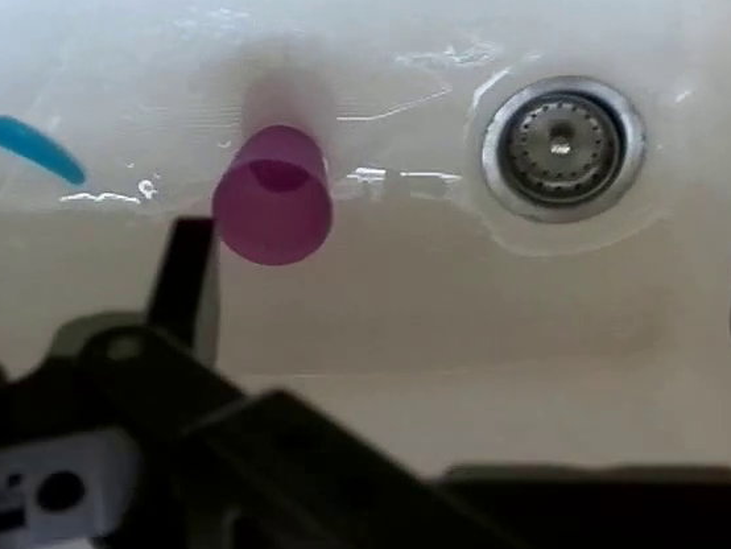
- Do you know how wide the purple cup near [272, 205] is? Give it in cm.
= 7.9
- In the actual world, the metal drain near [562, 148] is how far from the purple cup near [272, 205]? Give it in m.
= 0.209
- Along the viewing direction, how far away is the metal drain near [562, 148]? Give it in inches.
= 26.9
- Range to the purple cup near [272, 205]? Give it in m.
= 0.655
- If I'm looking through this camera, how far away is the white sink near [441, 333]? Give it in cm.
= 74.2
